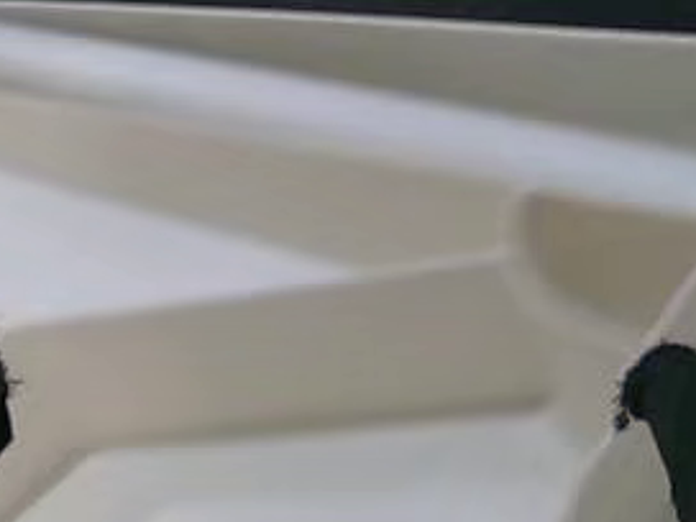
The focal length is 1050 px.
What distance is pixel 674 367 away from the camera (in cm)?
10.1

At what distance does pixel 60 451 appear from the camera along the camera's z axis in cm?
18.6

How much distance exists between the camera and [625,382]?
0.108 metres

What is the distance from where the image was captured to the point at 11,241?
0.243 meters

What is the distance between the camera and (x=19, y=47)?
27.0cm
